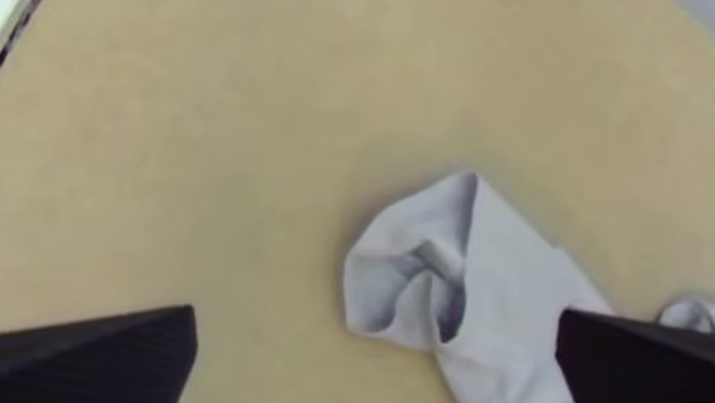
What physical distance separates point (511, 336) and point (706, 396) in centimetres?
29.2

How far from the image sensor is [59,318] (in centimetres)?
29.5

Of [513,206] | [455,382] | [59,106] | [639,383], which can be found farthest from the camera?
[513,206]

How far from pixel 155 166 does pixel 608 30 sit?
0.339 metres

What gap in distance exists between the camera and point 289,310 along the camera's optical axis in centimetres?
33.6

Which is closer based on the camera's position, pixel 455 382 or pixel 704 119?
pixel 455 382

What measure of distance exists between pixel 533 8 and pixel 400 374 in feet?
0.867

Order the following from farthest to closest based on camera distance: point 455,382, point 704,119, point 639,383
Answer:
point 704,119
point 455,382
point 639,383

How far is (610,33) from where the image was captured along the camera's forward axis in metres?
0.441

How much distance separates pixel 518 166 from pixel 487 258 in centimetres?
8.0

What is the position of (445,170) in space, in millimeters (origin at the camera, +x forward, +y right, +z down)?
(377, 53, -19)

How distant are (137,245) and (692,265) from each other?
15.64 inches

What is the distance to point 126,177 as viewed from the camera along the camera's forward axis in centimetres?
31.5

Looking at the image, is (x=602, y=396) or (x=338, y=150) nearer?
(x=602, y=396)

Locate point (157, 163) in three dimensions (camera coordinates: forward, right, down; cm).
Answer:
(32.2, -10.6, -1.9)

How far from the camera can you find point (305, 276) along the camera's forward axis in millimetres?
341

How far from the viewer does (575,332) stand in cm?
10.3

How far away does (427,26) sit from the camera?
1.267 feet

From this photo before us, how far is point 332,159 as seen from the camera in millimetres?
354

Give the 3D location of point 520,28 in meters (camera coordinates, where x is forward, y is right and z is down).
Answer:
(0.411, 0.112, -0.118)

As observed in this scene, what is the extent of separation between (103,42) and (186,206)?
0.336ft

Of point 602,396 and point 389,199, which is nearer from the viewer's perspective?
point 602,396

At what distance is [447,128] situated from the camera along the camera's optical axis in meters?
0.382
